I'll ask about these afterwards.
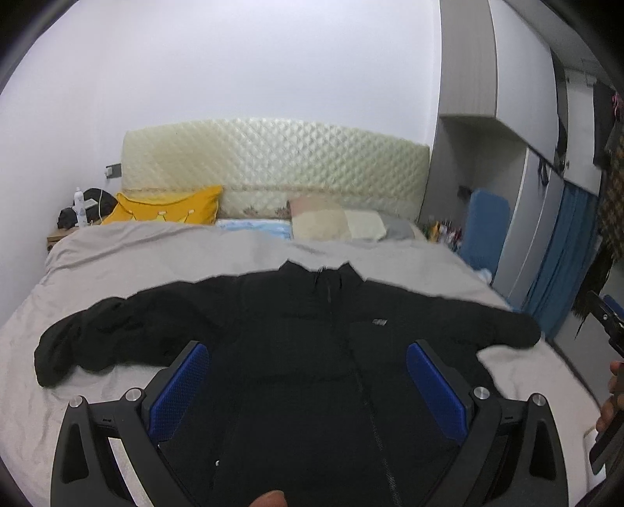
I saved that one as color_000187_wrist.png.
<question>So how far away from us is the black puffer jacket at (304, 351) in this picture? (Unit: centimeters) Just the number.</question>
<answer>38.9</answer>
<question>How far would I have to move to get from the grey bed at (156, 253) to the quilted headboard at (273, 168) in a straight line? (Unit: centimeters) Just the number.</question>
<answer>69.6</answer>
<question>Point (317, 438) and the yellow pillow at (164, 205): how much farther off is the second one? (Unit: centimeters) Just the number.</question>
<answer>70.3</answer>
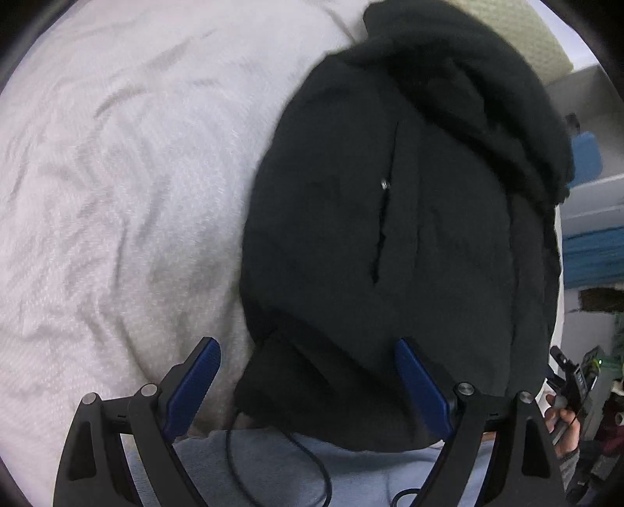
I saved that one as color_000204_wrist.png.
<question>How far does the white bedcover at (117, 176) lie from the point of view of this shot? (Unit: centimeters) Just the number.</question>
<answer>14.9</answer>
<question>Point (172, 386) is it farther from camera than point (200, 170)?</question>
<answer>No.</answer>
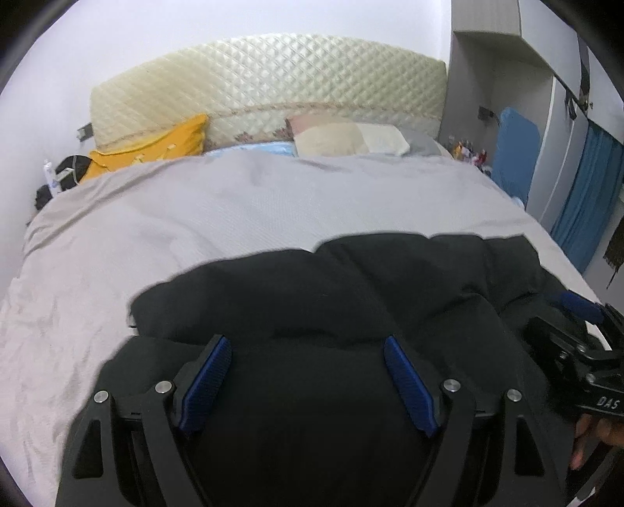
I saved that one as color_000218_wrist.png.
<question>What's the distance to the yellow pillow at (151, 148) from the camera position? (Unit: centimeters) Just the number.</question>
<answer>67.8</answer>
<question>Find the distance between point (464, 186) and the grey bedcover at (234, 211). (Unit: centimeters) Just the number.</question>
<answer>63.0</answer>
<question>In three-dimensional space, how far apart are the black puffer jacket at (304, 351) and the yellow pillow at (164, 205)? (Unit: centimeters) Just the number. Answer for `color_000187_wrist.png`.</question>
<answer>99.3</answer>
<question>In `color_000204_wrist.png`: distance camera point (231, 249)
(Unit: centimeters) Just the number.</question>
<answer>17.7</answer>
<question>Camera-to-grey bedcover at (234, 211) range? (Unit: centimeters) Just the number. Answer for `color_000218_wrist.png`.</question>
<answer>42.3</answer>
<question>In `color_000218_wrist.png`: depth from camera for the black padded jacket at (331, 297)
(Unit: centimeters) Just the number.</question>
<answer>11.6</answer>
